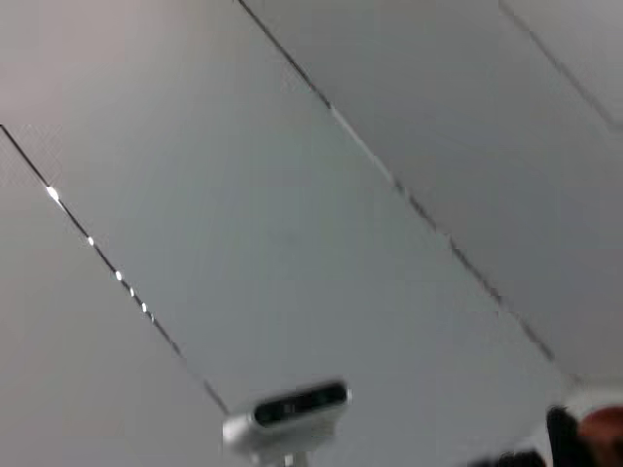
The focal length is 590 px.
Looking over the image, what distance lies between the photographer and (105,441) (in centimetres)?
75.6

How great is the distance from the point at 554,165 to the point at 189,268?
0.487 metres

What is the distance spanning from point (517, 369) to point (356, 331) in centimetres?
24.0

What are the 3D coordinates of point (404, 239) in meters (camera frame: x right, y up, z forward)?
(0.129, -0.007, 0.879)

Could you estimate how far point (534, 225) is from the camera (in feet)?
2.269

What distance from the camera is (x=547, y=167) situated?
0.614 meters

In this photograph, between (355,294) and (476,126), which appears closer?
(476,126)

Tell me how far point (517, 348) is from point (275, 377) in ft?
1.159

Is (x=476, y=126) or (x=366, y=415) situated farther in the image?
(x=366, y=415)

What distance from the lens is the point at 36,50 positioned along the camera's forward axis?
34.20 inches

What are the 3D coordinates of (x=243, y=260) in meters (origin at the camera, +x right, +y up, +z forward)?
(-0.105, -0.036, 0.836)

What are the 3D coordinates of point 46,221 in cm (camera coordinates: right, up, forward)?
(-37.0, 1.8, 81.0)

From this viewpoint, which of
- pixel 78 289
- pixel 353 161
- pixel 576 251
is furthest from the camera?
pixel 353 161

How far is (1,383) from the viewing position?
0.754m

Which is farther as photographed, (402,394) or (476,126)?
(402,394)

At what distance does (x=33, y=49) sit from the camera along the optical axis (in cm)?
86.9

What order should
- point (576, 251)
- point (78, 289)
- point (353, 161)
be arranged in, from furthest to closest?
point (353, 161)
point (78, 289)
point (576, 251)

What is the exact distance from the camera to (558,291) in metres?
0.738

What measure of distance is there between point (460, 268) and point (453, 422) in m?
0.221

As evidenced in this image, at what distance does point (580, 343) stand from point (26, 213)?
758 millimetres

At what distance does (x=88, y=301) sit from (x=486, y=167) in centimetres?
54.1

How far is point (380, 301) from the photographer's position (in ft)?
2.791

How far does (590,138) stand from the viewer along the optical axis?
1.788 feet
